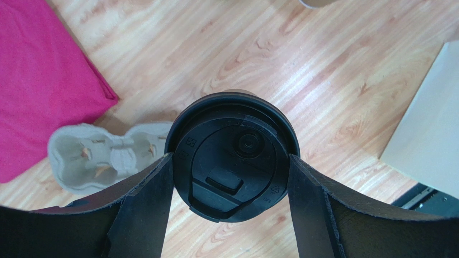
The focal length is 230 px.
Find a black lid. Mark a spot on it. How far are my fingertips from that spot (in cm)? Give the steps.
Where the fingertips would meet: at (231, 160), depth ≈ 14.9 cm
Black lid: at (231, 141), depth ≈ 13.5 cm
Forward = object depth − fingertip depth = 13.5 − 14.9 = -1.4 cm
Right of the fingertips ≈ 0.0 cm
Down from the fingertips ≈ -1.3 cm
Distance = √(forward² + right² + down²) = √((-1.4)² + 0.0² + (-1.3)²) = 1.9 cm
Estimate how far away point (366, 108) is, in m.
0.385
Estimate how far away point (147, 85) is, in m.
0.367
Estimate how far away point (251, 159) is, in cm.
13.8
